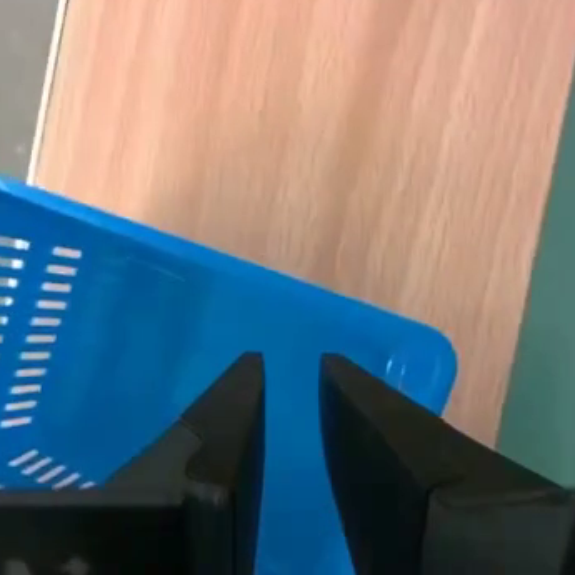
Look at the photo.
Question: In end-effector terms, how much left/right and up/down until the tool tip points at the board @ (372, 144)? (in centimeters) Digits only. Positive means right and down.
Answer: (3.1, -3.8)

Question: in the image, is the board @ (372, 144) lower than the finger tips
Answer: no

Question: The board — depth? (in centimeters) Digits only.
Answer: 17.3

